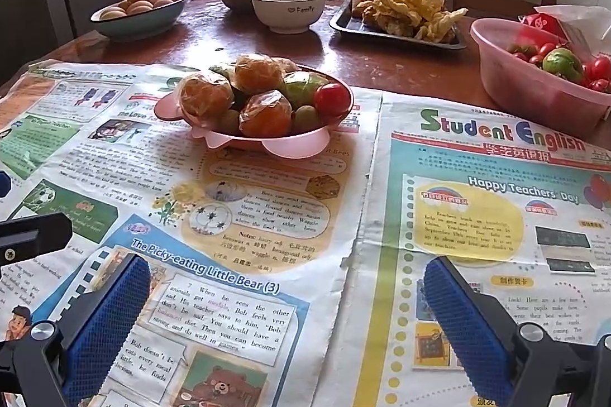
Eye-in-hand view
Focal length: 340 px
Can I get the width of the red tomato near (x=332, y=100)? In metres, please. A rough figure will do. Just about 0.03 metres.
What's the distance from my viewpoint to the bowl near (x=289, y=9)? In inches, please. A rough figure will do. 17 inches or so.
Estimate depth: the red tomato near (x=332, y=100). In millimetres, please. I'd say 251 millimetres.
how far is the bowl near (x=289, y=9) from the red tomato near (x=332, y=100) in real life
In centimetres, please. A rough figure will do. I'd say 26 centimetres.
